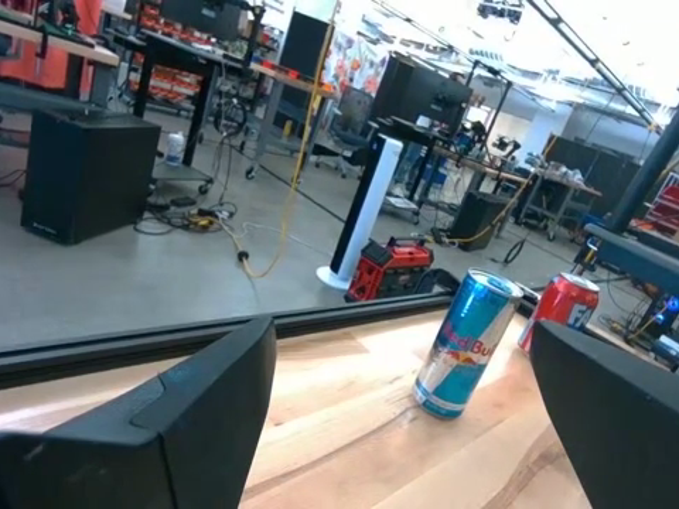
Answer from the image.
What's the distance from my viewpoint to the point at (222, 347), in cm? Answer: 8.8 cm.
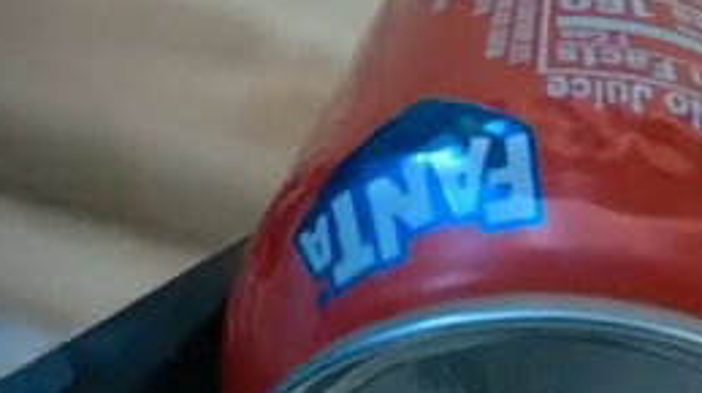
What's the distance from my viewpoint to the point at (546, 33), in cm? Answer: 7.6 cm.
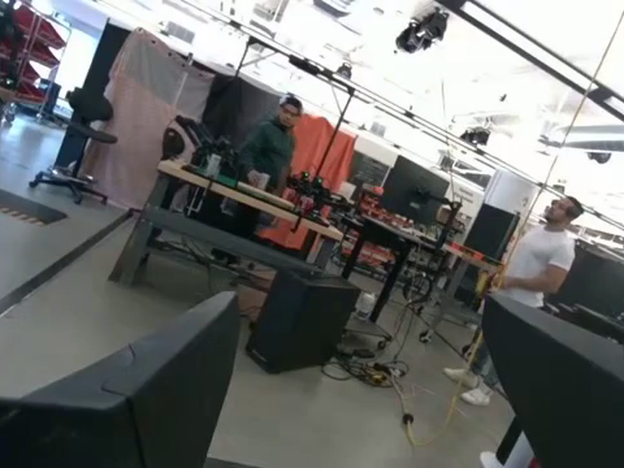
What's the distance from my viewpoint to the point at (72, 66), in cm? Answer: 413.4 cm.
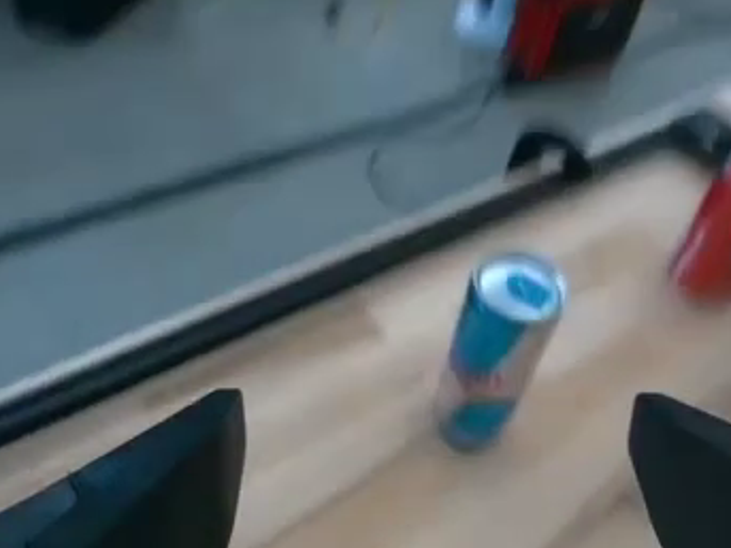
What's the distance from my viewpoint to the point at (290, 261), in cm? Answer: 162.3 cm.
